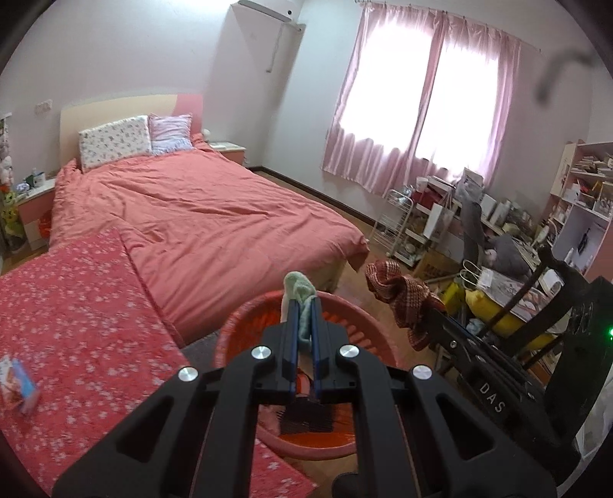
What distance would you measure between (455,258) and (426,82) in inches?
62.57

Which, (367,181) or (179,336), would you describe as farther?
(367,181)

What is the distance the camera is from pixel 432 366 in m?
1.064

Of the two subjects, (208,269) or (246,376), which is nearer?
(246,376)

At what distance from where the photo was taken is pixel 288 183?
2947 mm

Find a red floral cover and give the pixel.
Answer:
(77, 314)

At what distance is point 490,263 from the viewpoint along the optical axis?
971 mm

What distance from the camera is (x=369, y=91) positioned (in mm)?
1915

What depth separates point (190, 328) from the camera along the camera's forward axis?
0.562 meters

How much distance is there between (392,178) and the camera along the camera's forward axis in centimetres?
203.7

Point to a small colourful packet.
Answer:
(17,383)

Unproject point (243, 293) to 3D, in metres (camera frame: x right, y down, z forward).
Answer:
(-0.189, 0.128, 0.696)

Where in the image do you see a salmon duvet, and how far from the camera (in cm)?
(199, 215), 98.7 cm

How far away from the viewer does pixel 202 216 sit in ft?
3.212

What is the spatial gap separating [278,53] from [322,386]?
10.748ft

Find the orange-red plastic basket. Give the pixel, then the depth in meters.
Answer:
(238, 330), 0.310 meters

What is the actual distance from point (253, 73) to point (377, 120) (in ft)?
5.050

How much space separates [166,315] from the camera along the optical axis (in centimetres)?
53.6

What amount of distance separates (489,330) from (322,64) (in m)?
2.913

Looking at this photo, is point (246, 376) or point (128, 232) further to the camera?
point (128, 232)

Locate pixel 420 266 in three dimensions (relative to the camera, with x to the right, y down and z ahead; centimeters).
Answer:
(90.9, 11.9, 170.4)
